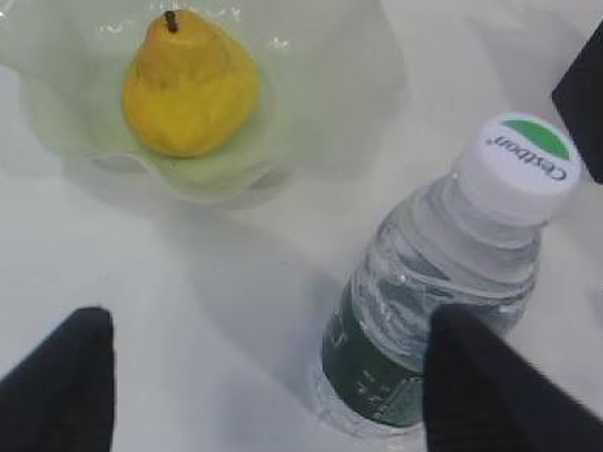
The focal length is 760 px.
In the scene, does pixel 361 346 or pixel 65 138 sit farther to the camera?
pixel 65 138

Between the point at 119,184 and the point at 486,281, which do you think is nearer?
the point at 486,281

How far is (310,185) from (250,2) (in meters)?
0.13

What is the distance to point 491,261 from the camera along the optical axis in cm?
24.5

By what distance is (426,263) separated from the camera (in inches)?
9.99

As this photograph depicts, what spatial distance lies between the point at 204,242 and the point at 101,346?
28.4 cm

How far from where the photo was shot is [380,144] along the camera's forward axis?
0.45 metres

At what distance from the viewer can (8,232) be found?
0.37 meters

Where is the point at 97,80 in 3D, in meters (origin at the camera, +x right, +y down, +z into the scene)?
(-0.118, -0.084, 0.428)

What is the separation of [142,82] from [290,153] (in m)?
0.09

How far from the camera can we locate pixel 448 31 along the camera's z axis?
1.697ft

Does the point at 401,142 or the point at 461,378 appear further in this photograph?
the point at 401,142

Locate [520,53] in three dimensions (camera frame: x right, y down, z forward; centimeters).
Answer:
(14.8, -11.8, 51.9)

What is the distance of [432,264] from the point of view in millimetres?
253

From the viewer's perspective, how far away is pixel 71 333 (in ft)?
0.35

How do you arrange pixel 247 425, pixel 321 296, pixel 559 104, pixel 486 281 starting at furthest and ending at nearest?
pixel 559 104
pixel 321 296
pixel 247 425
pixel 486 281

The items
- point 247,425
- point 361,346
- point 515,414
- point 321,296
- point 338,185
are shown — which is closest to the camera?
point 515,414

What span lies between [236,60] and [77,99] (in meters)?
0.10

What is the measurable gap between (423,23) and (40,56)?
26.0cm

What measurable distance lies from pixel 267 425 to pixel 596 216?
0.765ft

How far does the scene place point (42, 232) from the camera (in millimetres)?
374

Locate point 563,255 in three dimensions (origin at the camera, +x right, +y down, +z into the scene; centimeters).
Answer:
(14.4, 1.5, 43.3)

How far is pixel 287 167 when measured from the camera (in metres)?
0.43
